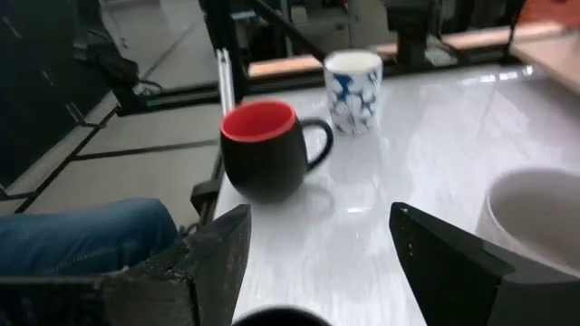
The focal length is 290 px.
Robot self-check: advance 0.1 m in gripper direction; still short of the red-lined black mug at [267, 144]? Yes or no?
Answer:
yes
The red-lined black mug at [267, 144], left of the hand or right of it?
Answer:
left
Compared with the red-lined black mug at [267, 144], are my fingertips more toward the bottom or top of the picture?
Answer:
bottom
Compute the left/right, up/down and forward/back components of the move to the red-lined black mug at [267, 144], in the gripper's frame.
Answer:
left: 0.035 m, down: 0.030 m, forward: 0.192 m
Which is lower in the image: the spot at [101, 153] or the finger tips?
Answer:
the finger tips
